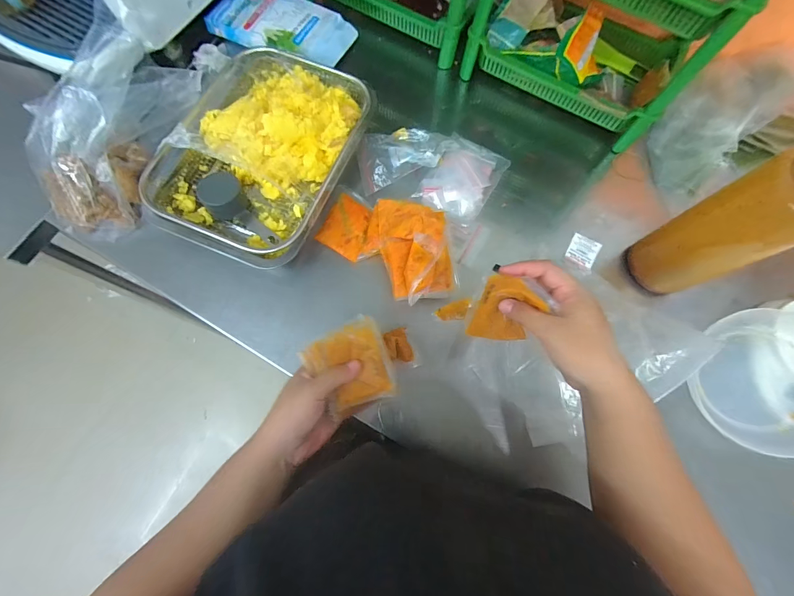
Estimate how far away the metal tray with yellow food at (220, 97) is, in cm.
48.1
